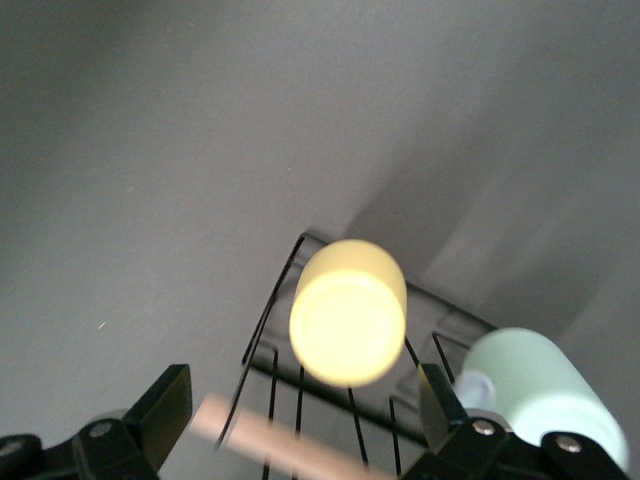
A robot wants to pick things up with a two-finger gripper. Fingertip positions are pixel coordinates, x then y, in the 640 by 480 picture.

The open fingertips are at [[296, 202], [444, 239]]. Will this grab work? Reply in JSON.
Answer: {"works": false, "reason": "misses"}

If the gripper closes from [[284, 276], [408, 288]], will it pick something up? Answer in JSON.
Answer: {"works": true}

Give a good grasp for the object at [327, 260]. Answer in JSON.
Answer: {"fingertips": [[273, 319], [417, 293]]}

